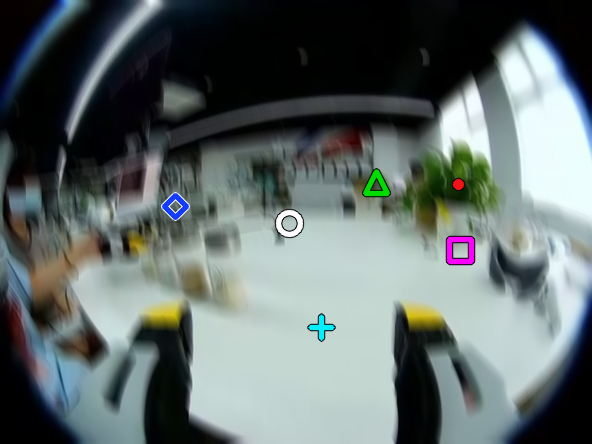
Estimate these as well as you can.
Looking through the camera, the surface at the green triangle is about 304.2 cm away.
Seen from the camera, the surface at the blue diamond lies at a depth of 296.4 cm.
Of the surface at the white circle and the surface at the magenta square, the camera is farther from the surface at the white circle.
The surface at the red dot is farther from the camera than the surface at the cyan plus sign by 26.7 cm.
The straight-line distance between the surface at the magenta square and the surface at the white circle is 74.2 cm.
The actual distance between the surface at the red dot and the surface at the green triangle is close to 271.8 cm.
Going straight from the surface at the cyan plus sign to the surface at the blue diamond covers 348.8 cm.
